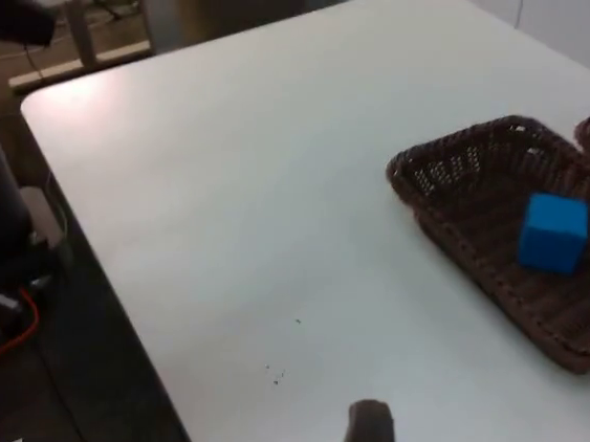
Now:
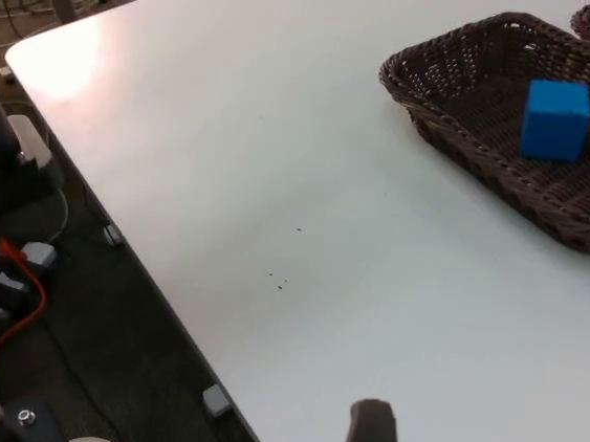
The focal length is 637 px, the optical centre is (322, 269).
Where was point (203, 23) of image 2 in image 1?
[218, 87]
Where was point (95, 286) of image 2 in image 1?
[88, 309]
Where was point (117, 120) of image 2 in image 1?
[128, 187]
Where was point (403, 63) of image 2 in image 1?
[410, 161]
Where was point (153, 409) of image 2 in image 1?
[137, 441]
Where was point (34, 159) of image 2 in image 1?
[45, 240]
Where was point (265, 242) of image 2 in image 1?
[265, 333]
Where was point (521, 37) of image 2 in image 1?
[525, 140]
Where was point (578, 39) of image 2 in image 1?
[581, 151]
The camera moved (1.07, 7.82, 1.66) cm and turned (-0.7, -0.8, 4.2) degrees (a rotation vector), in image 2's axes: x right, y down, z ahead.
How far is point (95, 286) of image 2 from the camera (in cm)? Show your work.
Same point in image 1: (88, 309)
Lens distortion: small
With the camera's turn undone = (88, 309) rotated by (0.7, 0.8, -4.2) degrees = (101, 318)
Shift in y = 318 - 286 = 32 px
Pixels from centre = 318 - 269 = 49 px
Depth = (focal length · move down - pixels from centre · move ahead) / shift = (637 · 7.82 - 49 · 1.66) / 32 = (4981.34 - 81.34) / 32 = 4900 / 32 = 153.1 cm
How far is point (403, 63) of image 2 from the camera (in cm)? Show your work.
Same point in image 1: (410, 161)
Lens distortion: small
With the camera's turn undone = (410, 161) rotated by (0.7, 0.8, -4.2) degrees = (411, 146)
Shift in y = 146 - 63 = 83 px
Pixels from centre = 146 - 269 = -123 px
Depth = (focal length · move down - pixels from centre · move ahead) / shift = (637 · 7.82 - (-123) · 1.66) / 83 = (4981.34 - (-204.18)) / 83 = 5185.52 / 83 = 62.5 cm
